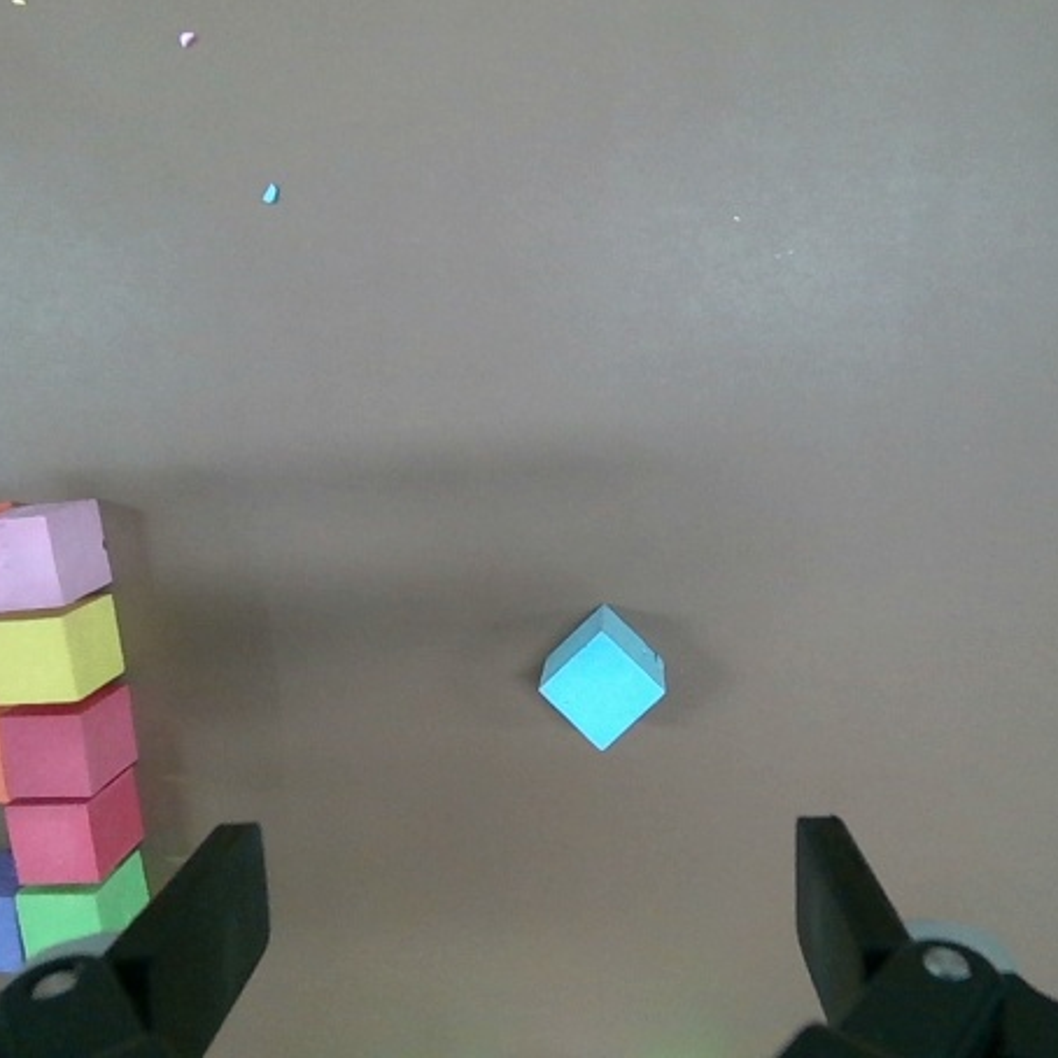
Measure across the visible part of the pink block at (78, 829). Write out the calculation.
Real size ≈ 6.0 cm
Opposite edges: (70, 800), (94, 881)
Size in pixels = √((94 − 70)² + (881 − 800)²) = 84 px
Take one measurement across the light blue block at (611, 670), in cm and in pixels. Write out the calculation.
Real size ≈ 7.3 cm
Opposite edges: (565, 717), (643, 639)
Size in pixels = √((643 − 565)² + (717 − 639)²) = 110 px
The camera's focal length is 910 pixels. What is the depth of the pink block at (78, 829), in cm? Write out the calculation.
Depth = focal length × real size / size in pixels = 910 × 6.0 / 84 = 65.0 cm
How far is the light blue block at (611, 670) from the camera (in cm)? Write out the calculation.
Depth = focal length × real size / size in pixels = 910 × 7.3 / 110 = 60.4 cm
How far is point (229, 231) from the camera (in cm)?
60.0
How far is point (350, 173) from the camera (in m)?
0.59
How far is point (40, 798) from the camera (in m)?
0.62
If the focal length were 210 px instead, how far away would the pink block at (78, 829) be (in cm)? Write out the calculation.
Depth = focal length × real size / size in pixels = 210 × 6.0 / 84 = 15.0 cm
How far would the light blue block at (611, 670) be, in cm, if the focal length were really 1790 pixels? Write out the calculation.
Depth = focal length × real size / size in pixels = 1790 × 7.3 / 110 = 118.8 cm
